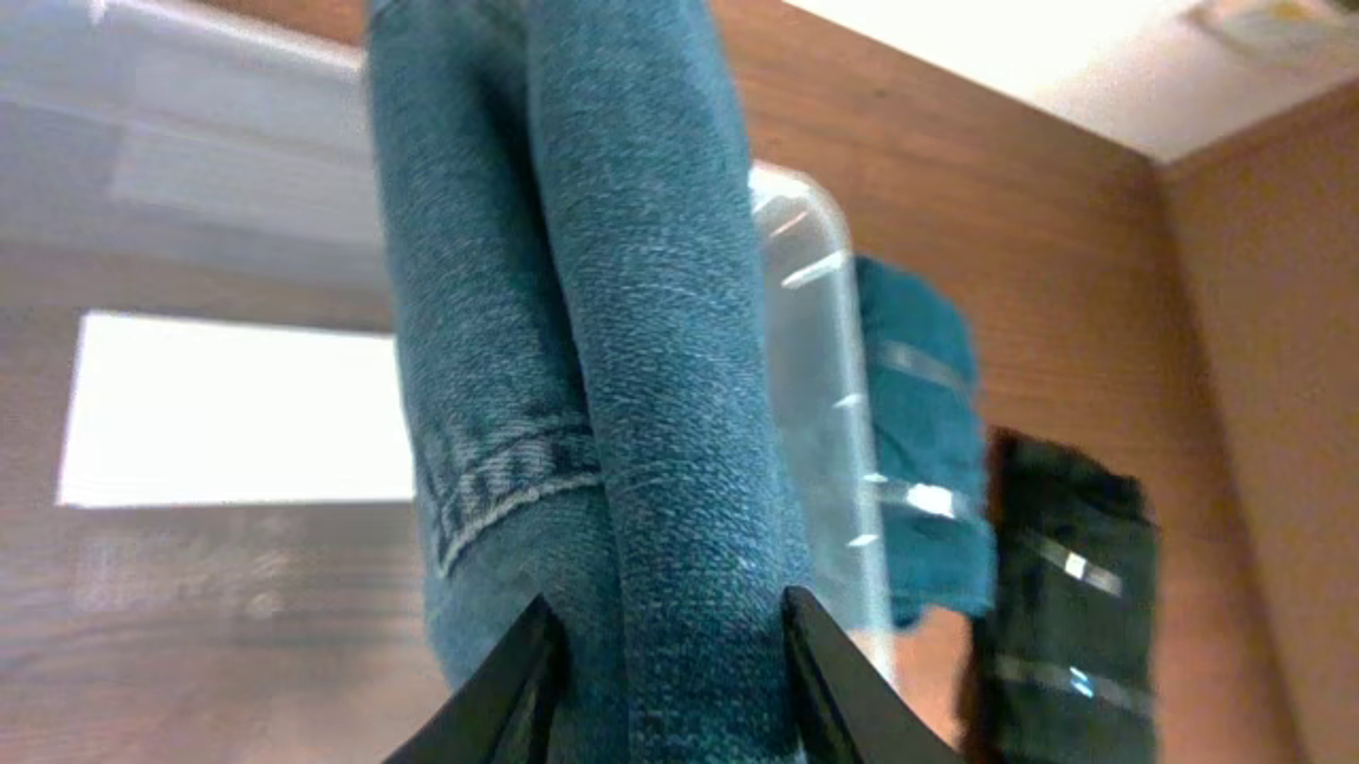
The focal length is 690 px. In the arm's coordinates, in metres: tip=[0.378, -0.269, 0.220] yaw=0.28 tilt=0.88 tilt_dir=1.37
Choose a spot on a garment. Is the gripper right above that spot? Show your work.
Garment: at (918, 346)
Going straight down, the gripper lands at: (677, 627)
Offset right in the image ~ 0.230 m
Offset up in the image ~ 0.133 m
Image right, in the arm's axes = (cos(yaw), sin(yaw)) = (cos(0.28), sin(0.28)) = (0.961, 0.276)
Image up, in the arm's axes = (-sin(yaw), cos(yaw)) = (-0.276, 0.961)
Move = offset right * image right + offset up * image up = 0.230 * (0.961, 0.276) + 0.133 * (-0.276, 0.961) = (0.184, 0.191) m
Goal = tip + move = (0.378, -0.269) + (0.184, 0.191) = (0.562, -0.078) m
Distance to move = sqrt(0.184**2 + 0.191**2) = 0.265 m
Lined up (within 0.02 m)? 0.265 >= 0.02, so no
